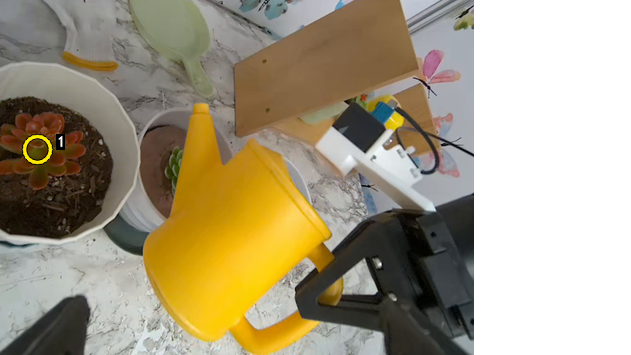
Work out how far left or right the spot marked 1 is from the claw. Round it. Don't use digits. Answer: Sixteen centimetres to the left
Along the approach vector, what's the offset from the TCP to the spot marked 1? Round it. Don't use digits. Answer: Sixteen centimetres
